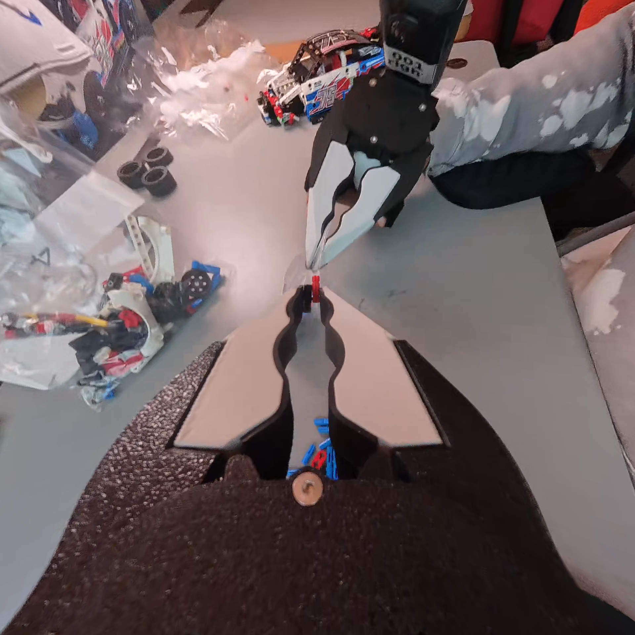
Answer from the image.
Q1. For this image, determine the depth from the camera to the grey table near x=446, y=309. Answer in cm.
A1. ~25.9 cm

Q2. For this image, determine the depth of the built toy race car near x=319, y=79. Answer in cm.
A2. ~40.2 cm

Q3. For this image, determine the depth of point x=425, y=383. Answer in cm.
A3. ~7.9 cm

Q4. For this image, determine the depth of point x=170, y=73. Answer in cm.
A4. ~48.0 cm

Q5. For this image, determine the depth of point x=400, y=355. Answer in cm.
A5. ~9.0 cm

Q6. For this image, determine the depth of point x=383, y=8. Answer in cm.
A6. ~14.7 cm

